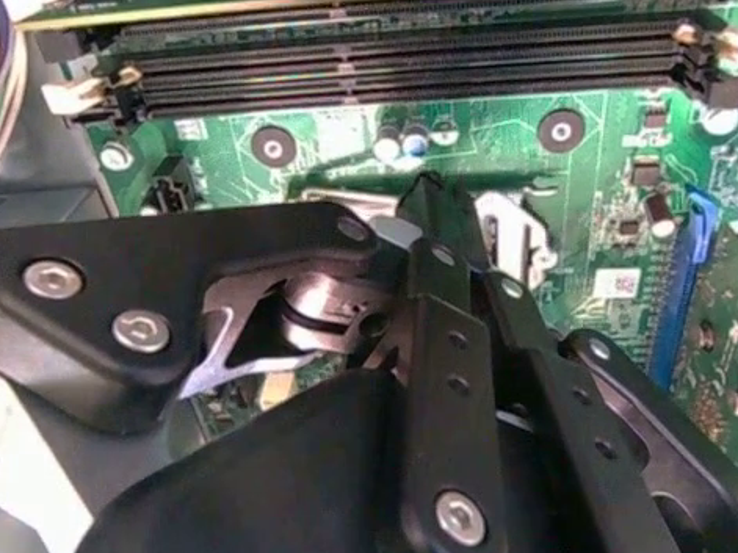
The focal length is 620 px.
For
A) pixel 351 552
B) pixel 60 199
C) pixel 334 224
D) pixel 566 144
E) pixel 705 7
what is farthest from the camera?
pixel 60 199

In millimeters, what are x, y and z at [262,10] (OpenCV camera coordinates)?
(-24, -60, 137)

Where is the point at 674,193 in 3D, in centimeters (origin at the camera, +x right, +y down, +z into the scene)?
(8.4, -2.3, 16.5)

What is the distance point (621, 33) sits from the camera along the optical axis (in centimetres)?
13.4

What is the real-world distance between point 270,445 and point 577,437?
0.04 metres

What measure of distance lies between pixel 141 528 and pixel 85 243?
0.127 ft

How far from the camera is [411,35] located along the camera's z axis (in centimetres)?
14.1

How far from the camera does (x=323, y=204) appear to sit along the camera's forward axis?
0.377ft

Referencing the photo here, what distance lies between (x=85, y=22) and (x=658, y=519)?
119 mm

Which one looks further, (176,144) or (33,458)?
(176,144)

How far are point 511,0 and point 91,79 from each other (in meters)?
0.10

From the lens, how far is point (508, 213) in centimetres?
16.8

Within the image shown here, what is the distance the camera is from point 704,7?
0.13 meters

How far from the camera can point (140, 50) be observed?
0.498ft

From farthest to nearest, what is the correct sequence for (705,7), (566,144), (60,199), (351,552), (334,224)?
(60,199) > (566,144) > (705,7) > (334,224) > (351,552)

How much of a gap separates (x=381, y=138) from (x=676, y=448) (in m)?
0.10

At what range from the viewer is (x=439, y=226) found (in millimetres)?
134

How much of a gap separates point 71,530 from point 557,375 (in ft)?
0.22

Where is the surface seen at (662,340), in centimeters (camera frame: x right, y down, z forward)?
(9.3, 2.0, 19.4)

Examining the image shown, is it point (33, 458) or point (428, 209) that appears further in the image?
point (428, 209)

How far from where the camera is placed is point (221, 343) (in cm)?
9.9

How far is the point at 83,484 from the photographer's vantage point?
67 mm

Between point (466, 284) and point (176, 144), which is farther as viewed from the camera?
point (176, 144)
